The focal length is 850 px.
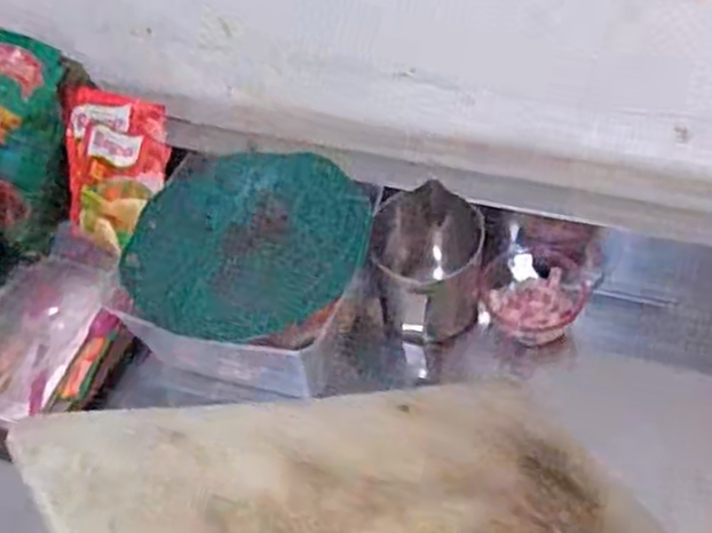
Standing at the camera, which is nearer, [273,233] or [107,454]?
[107,454]

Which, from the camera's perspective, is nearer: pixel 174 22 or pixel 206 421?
pixel 206 421

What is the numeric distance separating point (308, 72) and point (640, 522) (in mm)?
463

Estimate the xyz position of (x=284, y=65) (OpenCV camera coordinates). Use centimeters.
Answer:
(-6.4, -17.9, 76.8)

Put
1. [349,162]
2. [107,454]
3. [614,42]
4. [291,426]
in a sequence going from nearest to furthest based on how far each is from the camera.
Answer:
1. [107,454]
2. [291,426]
3. [614,42]
4. [349,162]

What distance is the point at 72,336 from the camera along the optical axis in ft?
2.549

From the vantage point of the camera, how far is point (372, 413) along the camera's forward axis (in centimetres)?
57.9

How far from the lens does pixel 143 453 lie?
1.357 feet

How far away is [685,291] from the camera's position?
764mm

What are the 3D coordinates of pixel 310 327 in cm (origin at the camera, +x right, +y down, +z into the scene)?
(-3.8, 5.2, 72.1)

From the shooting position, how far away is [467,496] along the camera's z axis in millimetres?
537

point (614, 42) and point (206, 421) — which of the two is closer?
point (206, 421)

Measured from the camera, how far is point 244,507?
1.396ft

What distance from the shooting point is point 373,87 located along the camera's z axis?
29.95 inches

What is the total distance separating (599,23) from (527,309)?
0.814 feet

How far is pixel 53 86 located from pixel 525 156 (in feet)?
1.489

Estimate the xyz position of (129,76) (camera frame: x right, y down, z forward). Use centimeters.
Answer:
(-21.8, -18.4, 83.3)

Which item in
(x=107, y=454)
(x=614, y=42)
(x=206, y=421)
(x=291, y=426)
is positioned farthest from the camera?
(x=614, y=42)

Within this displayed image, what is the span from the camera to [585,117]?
742 mm

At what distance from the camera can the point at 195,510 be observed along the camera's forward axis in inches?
15.86

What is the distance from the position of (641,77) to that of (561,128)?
0.078m

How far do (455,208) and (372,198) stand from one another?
0.245 ft

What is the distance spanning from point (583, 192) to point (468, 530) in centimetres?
36.7
